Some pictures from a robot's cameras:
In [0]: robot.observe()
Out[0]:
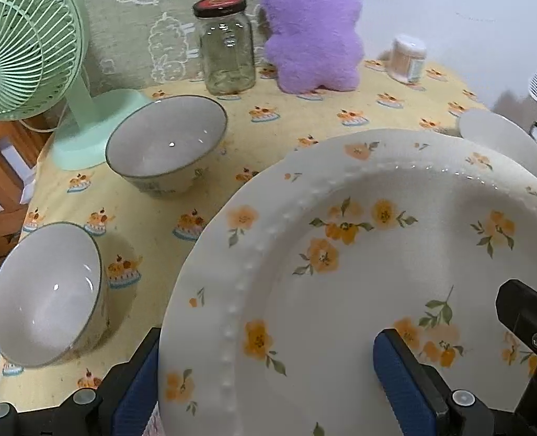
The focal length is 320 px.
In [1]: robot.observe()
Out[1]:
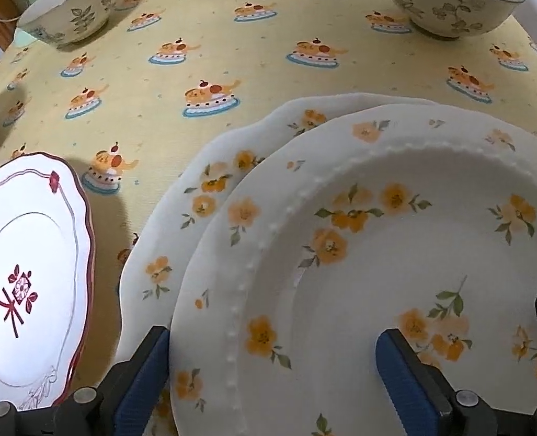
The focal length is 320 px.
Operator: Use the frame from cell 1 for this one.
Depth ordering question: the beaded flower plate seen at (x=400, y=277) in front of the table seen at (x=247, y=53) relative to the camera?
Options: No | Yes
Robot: Yes
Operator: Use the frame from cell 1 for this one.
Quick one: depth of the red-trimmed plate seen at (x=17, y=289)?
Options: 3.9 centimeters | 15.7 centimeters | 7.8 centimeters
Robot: 15.7 centimeters
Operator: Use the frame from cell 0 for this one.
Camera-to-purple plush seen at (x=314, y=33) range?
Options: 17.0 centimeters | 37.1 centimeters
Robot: 37.1 centimeters
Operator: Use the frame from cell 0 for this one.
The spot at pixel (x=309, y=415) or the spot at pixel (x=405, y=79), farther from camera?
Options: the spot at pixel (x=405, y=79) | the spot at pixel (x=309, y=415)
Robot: the spot at pixel (x=405, y=79)
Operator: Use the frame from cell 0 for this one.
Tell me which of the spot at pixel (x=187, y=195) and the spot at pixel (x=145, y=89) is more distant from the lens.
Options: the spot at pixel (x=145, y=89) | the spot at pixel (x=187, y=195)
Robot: the spot at pixel (x=145, y=89)
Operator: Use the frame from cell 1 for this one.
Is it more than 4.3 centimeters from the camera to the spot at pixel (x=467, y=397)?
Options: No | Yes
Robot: Yes
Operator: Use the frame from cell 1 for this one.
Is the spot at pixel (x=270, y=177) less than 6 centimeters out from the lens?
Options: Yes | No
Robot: No
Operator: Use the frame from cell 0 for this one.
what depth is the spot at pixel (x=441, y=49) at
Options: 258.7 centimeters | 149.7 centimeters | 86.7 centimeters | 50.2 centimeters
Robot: 50.2 centimeters
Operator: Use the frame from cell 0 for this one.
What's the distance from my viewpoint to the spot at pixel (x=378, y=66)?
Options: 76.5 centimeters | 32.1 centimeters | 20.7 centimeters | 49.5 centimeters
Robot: 49.5 centimeters
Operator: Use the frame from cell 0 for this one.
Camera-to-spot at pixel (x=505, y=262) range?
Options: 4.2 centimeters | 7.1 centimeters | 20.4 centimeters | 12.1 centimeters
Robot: 12.1 centimeters
